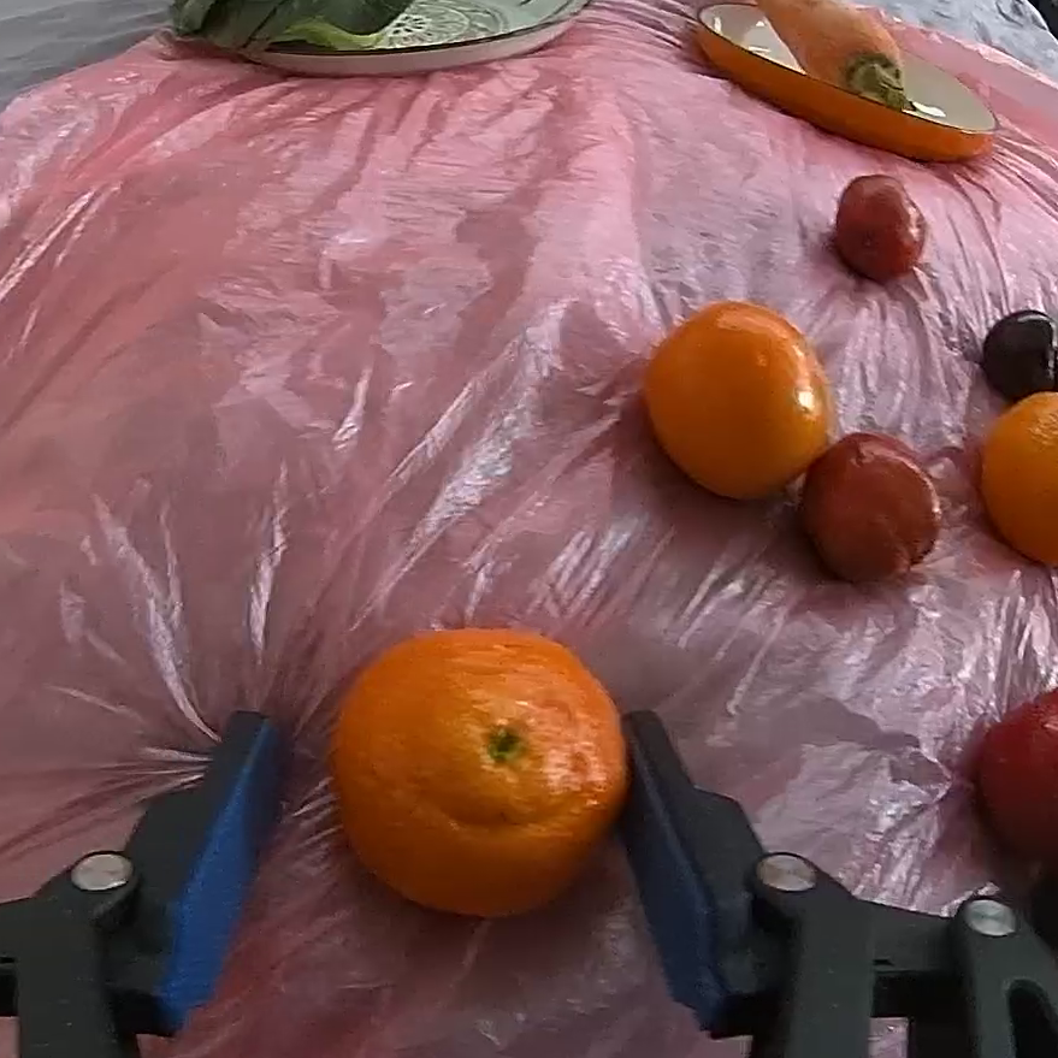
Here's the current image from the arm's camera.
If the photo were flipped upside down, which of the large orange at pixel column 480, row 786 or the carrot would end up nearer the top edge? The large orange
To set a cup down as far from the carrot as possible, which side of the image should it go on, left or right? Left
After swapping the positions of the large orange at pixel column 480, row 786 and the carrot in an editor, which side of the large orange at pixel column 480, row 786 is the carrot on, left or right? Left
